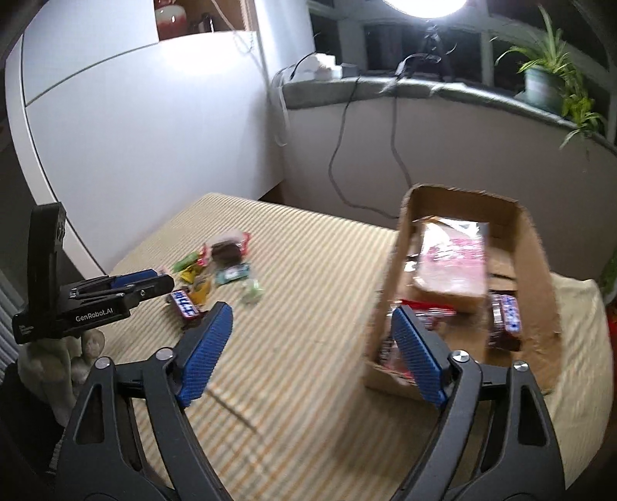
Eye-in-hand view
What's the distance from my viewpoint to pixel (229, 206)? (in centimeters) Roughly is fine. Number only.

45

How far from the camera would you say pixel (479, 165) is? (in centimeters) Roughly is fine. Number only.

44

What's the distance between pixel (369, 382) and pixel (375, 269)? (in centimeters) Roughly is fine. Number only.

15

